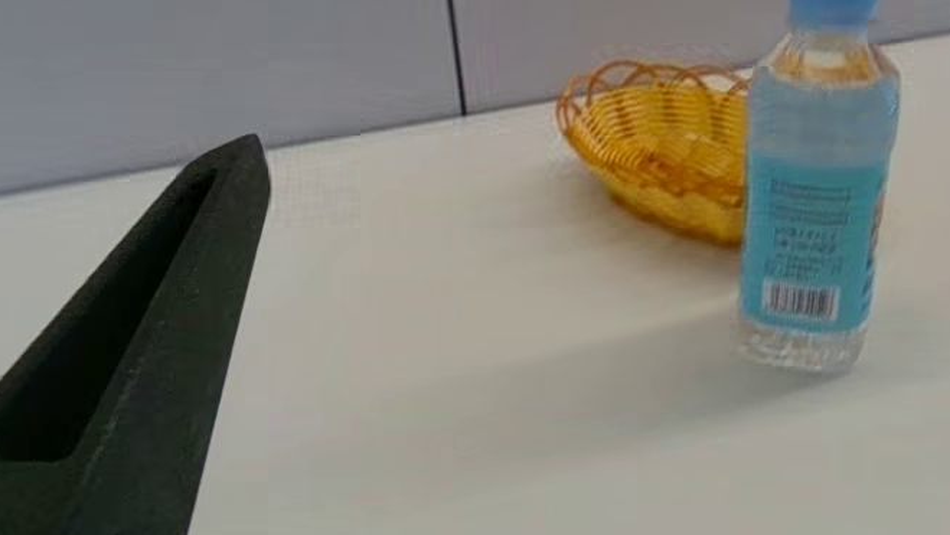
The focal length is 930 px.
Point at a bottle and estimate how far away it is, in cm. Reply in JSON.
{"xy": [823, 82], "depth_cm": 34.3}
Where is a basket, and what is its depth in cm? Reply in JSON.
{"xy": [650, 116], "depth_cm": 57.0}
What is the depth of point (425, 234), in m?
0.526
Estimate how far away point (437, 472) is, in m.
0.376
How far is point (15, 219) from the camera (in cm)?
56.8
